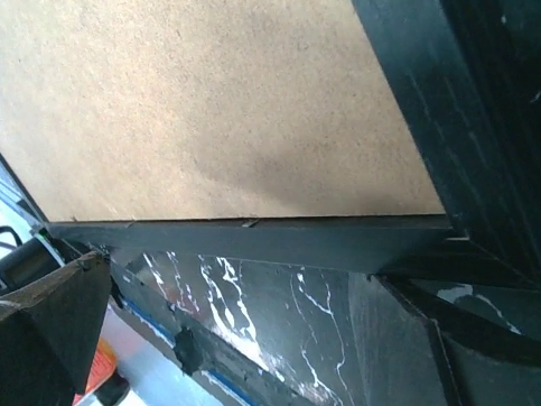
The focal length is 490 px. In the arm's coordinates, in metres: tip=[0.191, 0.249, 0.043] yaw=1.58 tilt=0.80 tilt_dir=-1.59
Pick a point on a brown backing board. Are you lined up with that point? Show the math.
Brown backing board: at (156, 57)
Where the gripper would land if lowered straight down: (275, 222)
Offset right in the picture ≈ -0.056 m
Offset up in the picture ≈ 0.036 m
Picture right, in the arm's axes = (cos(yaw), sin(yaw)) = (cos(1.58), sin(1.58)) = (-0.009, 1.000)
Picture up, in the arm's axes = (-sin(yaw), cos(yaw)) = (-1.000, -0.009)
Move = offset right · picture right + offset up · picture up = -0.056 · (-0.009, 1.000) + 0.036 · (-1.000, -0.009) = (-0.035, -0.056) m
Goal = tip + move = (0.191, 0.249) + (-0.035, -0.056) = (0.156, 0.193) m
Distance to move = √((-0.035)² + (-0.056)²) = 0.066 m
Lined up (within 0.02 m)? 0.066 ≥ 0.02, so no
